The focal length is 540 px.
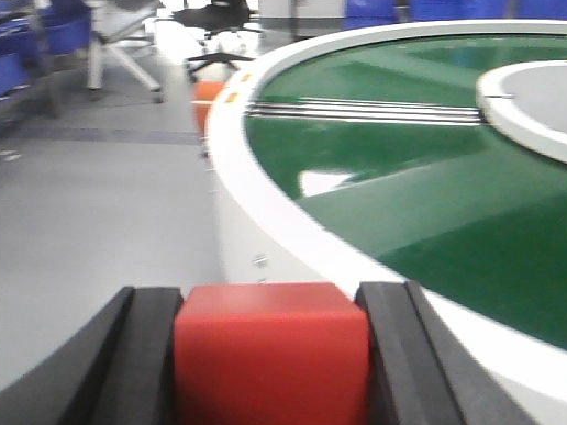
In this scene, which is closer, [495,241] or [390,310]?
[390,310]

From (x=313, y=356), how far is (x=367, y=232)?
2.094 ft

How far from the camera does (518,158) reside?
93.1 cm

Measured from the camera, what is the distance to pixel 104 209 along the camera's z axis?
2.396m

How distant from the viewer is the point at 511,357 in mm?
482

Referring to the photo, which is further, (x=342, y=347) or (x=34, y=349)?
(x=34, y=349)

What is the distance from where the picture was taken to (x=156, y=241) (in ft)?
7.120

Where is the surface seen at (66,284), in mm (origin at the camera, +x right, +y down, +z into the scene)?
(-766, 256, 1921)

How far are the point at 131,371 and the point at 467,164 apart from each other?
89.5 centimetres

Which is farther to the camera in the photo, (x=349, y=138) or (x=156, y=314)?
(x=349, y=138)

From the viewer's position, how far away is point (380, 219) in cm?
75.5

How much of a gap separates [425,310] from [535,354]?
430 mm

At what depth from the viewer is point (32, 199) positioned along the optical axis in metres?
2.470

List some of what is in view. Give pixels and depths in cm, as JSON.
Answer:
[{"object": "red cube", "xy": [269, 366], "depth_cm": 9.7}]

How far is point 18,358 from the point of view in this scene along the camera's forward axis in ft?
5.304

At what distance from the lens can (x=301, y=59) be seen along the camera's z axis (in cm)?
148.5

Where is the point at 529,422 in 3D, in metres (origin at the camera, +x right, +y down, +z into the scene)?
(0.035, 0.030, 0.080)

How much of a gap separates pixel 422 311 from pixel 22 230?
2.410m
